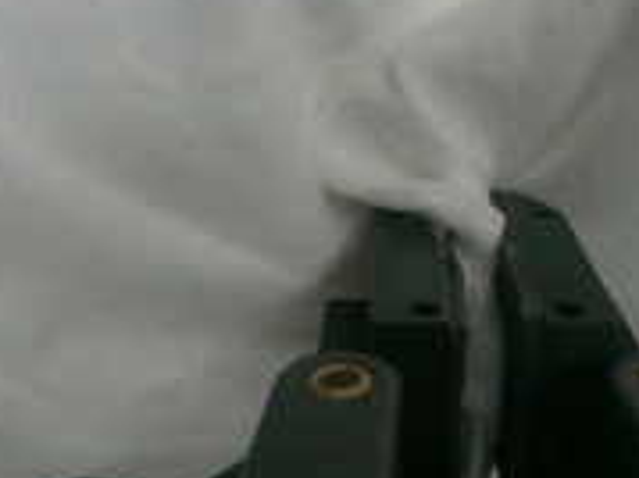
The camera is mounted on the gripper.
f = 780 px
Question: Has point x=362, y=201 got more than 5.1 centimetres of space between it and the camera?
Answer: yes

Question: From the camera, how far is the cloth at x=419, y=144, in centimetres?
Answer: 10.1

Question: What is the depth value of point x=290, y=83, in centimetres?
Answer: 11.1

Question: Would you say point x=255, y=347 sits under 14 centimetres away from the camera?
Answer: yes

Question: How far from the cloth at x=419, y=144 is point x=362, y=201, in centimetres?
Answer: 1.1

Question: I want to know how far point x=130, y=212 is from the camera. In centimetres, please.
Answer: 10.2

